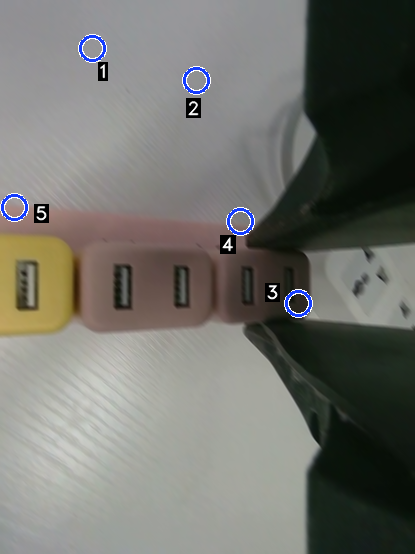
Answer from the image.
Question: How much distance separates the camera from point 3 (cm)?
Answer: Approx. 8.2 cm.

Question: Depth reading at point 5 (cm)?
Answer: Approx. 13.9 cm.

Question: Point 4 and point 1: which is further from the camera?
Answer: Point 4.

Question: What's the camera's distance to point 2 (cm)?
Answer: Approx. 18.2 cm.

